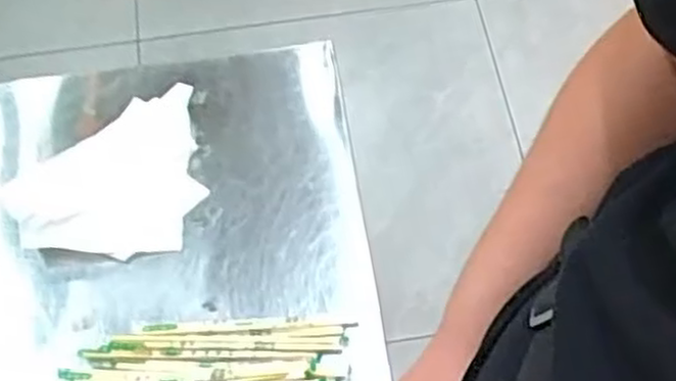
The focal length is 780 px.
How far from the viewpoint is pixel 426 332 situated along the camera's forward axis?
161.3 cm

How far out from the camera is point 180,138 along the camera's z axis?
0.790m

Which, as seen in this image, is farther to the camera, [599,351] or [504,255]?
[504,255]

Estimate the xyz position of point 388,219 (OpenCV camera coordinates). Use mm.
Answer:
(104, 59, 1614)

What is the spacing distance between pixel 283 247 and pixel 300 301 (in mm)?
58

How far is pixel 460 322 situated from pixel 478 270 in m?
0.035

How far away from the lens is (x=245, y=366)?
66.6 cm

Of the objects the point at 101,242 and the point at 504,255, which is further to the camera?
the point at 101,242

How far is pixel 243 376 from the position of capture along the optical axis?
65.8cm

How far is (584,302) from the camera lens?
12.20 inches

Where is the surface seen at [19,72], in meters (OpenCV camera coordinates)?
(-0.867, -0.323, 2.154)

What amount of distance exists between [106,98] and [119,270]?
195 millimetres

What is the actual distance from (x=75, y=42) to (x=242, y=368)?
1710 mm

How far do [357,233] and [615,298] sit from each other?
0.468 m

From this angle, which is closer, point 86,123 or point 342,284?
point 342,284

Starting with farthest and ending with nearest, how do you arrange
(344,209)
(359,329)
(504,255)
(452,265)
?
(452,265) → (344,209) → (359,329) → (504,255)

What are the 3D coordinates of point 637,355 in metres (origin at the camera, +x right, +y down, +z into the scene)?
(0.106, 0.058, 0.274)

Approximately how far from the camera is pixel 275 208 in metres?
0.758

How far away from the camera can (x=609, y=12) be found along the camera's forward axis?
1897mm

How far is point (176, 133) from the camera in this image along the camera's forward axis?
31.14 inches

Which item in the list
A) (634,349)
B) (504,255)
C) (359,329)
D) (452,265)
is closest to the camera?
(634,349)

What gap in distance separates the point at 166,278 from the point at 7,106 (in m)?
0.261

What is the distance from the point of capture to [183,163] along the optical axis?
78.0 centimetres
